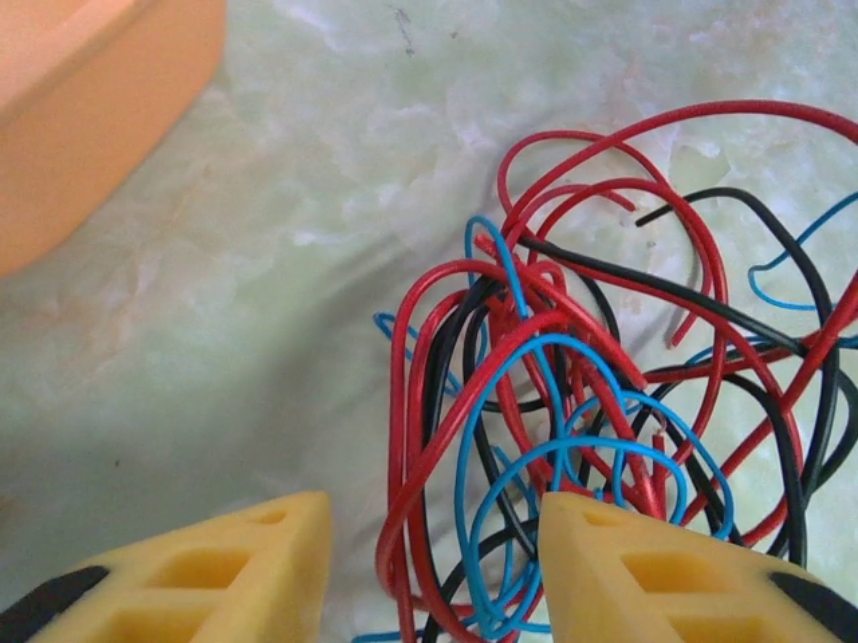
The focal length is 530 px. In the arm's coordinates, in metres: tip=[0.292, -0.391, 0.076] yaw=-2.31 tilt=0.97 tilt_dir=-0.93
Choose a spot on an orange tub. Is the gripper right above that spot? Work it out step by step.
Orange tub: pixel (99, 74)
Where the gripper would land: (423, 490)
Offset right in the picture ~ -0.076 m
Offset up in the picture ~ 0.081 m
Picture right, in the arm's axes = (cos(yaw), sin(yaw)) = (cos(-2.31), sin(-2.31)) = (-0.674, -0.739)
Picture up, in the arm's axes = (-sin(yaw), cos(yaw)) = (0.739, -0.674)
Move = offset right * picture right + offset up * picture up = -0.076 * (-0.674, -0.739) + 0.081 * (0.739, -0.674) = (0.111, 0.002) m
Target = tip + move = (0.292, -0.391) + (0.111, 0.002) = (0.403, -0.389) m
Distance to move = sqrt(0.111**2 + 0.002**2) = 0.111 m
Lined up (within 0.02 m)? 0.111 >= 0.02, so no
